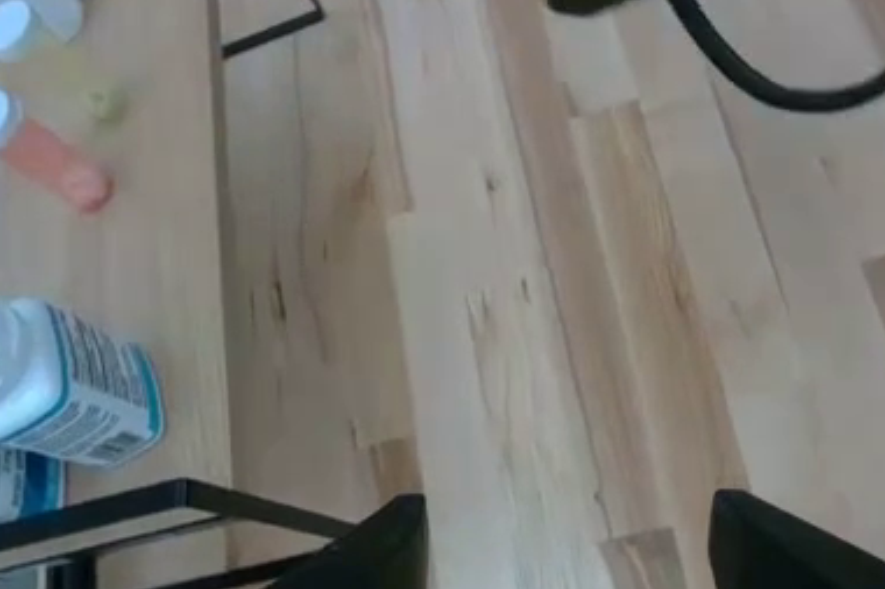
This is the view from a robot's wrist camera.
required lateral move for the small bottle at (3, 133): left
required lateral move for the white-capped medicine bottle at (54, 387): left
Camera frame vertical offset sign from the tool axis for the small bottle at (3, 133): up
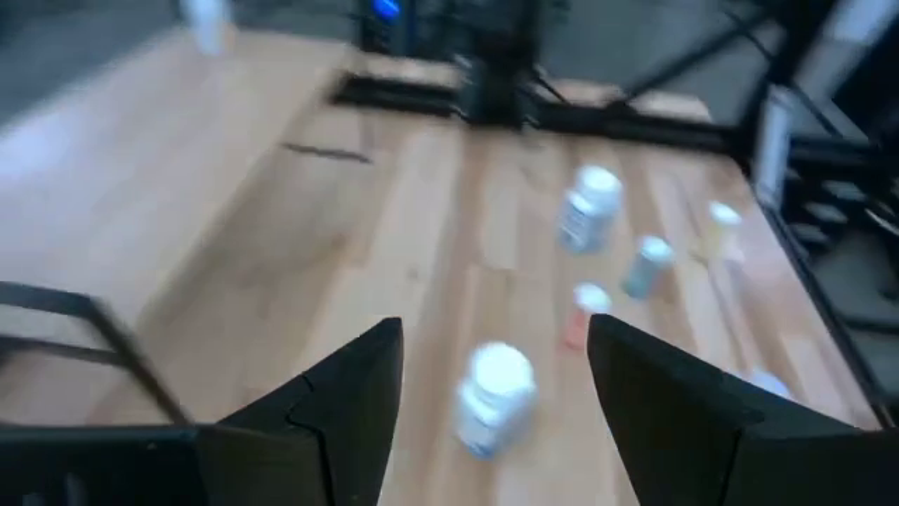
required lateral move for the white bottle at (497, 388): right
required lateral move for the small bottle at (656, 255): right
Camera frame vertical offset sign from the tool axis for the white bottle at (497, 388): down
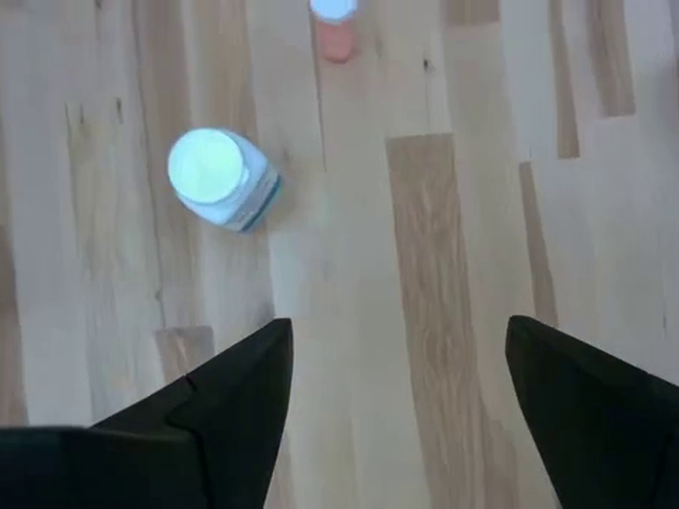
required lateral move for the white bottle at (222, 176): left
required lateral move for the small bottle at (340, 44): left
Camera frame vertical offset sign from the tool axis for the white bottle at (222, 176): up
